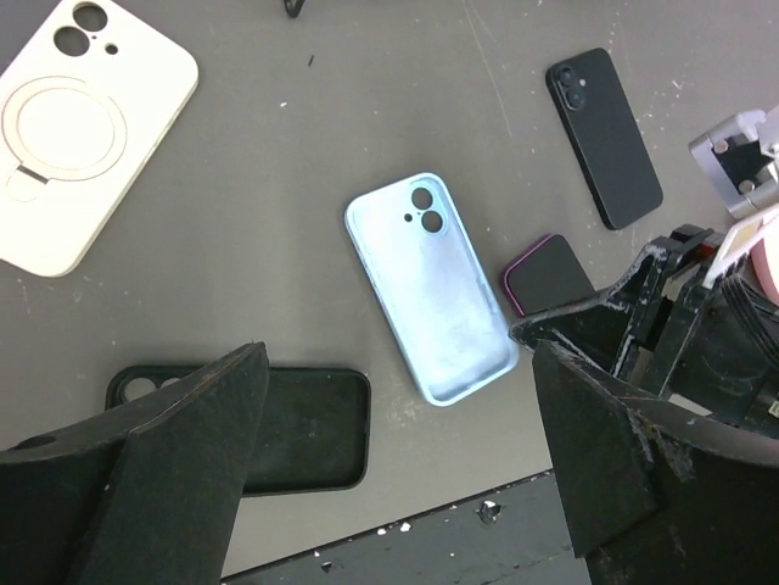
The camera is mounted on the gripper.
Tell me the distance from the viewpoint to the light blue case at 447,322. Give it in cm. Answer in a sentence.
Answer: The camera is separated from the light blue case at 447,322 by 34.0 centimetres.
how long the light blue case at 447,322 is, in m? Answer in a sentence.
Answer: At full length, the light blue case at 447,322 measures close to 0.156 metres.
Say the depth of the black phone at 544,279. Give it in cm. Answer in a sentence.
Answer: The distance from the camera to the black phone at 544,279 is 37.2 centimetres.
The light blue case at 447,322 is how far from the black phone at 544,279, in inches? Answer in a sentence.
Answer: The segment joining the black phone at 544,279 and the light blue case at 447,322 has a length of 3.6 inches.
